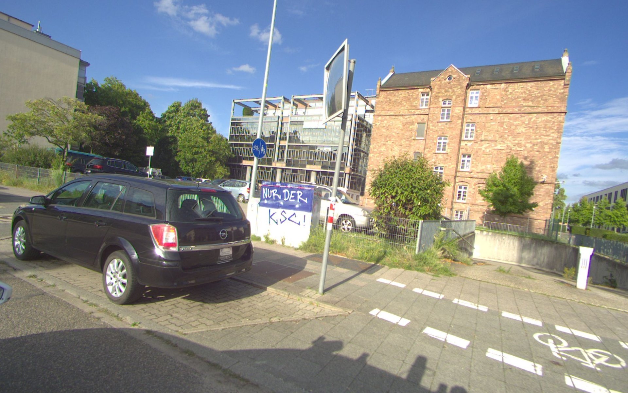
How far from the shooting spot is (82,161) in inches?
948

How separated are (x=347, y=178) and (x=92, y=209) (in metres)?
45.2

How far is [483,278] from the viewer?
729 centimetres

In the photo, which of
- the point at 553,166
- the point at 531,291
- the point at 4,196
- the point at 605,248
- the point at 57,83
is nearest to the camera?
the point at 531,291

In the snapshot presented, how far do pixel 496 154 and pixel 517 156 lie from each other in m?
2.18

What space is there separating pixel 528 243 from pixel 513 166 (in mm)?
8150

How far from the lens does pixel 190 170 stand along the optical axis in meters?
51.2

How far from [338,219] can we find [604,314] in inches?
198

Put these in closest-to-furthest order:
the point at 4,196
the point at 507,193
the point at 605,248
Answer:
the point at 4,196
the point at 605,248
the point at 507,193

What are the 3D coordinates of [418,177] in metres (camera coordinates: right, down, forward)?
(3.04, -0.79, 9.51)

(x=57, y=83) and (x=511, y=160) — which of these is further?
(x=57, y=83)

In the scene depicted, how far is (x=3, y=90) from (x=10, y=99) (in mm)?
1032

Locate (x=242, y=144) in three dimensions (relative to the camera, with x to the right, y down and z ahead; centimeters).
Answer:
(-1468, -1170, 6468)

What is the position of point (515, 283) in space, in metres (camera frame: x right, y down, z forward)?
(4.50, 1.69, 7.27)

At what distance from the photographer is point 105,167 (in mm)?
20735

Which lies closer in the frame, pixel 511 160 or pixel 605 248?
pixel 605 248

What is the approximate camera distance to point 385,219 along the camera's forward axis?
1023cm

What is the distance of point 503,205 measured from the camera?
32.3 m

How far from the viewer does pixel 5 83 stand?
36382mm

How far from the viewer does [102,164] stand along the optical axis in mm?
20677

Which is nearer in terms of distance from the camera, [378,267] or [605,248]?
[378,267]

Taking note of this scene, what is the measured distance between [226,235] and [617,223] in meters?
85.4

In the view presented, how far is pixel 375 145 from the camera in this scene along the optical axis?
46.7 metres
